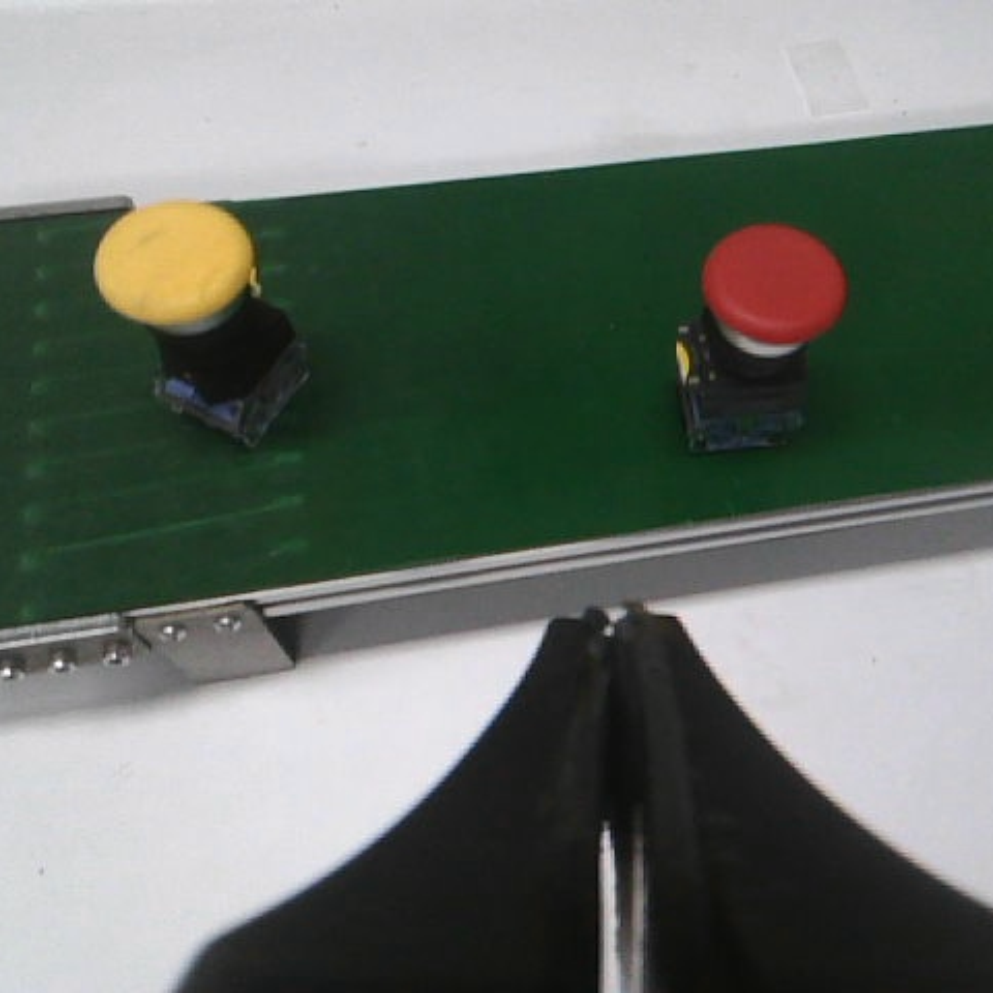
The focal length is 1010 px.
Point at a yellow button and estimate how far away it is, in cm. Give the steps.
Pixel: (176, 259)
Endpoints: (173, 201), (173, 327)
Apparent size = 327 - 201 = 126 px
True size: about 3.2 cm
Distance = focal length * true size / apparent size = 1010 * 3.2 / 126 = 25.7 cm
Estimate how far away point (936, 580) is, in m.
0.39
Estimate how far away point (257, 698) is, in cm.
35.2
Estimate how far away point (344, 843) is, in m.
0.33
